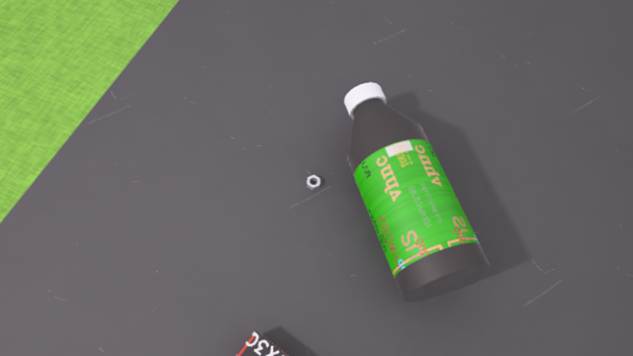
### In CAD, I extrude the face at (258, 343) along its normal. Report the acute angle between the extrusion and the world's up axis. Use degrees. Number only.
0

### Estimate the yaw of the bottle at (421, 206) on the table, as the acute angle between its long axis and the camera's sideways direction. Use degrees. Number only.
72

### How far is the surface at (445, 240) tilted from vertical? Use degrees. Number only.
89

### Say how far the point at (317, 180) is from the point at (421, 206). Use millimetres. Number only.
95

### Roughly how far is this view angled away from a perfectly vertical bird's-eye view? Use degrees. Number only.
28

